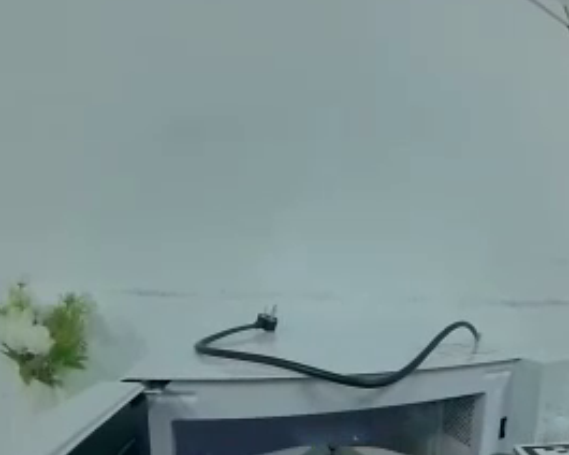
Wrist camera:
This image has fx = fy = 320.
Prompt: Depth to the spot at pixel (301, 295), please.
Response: Approx. 560 mm

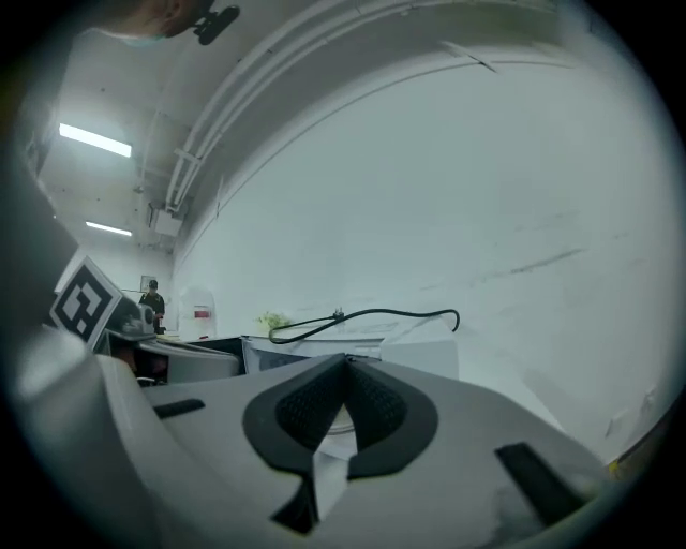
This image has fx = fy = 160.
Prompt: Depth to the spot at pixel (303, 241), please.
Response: Approx. 753 mm

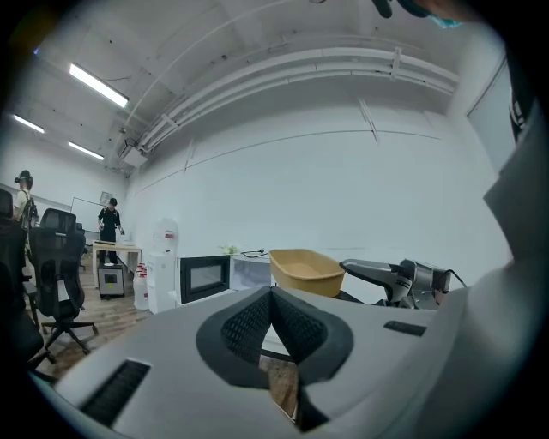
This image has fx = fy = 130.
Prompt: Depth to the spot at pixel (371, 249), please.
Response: Approx. 910 mm

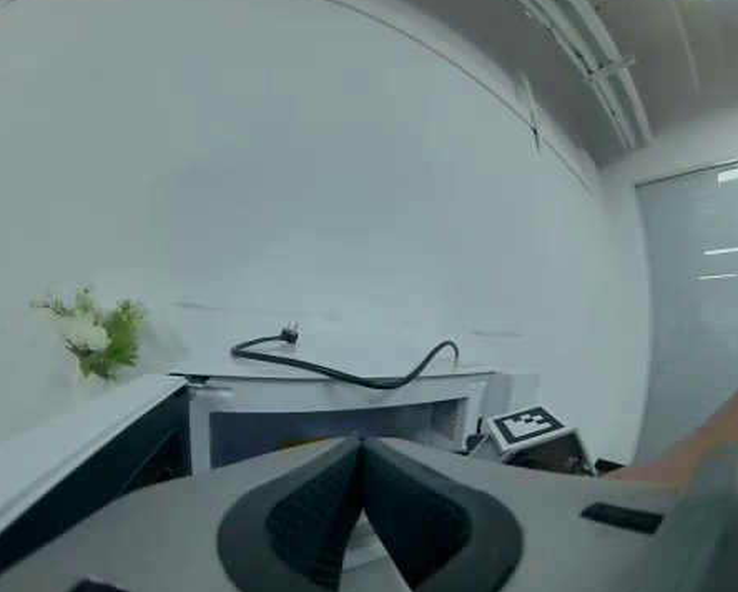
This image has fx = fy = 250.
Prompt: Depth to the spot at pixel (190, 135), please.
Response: Approx. 443 mm

